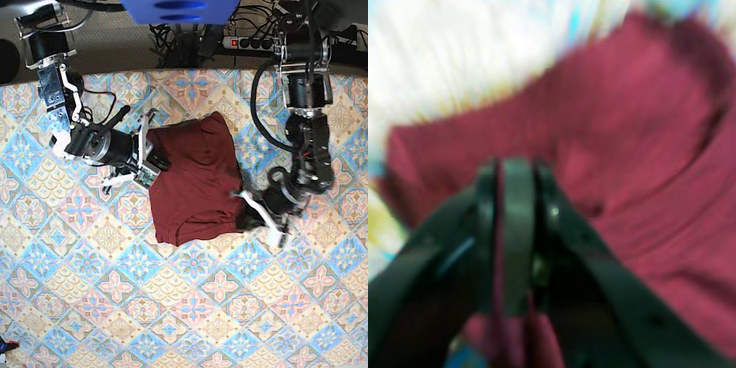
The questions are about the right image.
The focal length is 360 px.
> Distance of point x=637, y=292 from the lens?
It's roughly 71 mm from the lens.
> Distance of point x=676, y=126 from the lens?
It's roughly 230 mm from the lens.
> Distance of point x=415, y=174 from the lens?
It's roughly 148 mm from the lens.
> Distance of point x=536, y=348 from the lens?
It's roughly 147 mm from the lens.
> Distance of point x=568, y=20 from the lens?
It's roughly 209 mm from the lens.
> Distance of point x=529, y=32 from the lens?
It's roughly 194 mm from the lens.
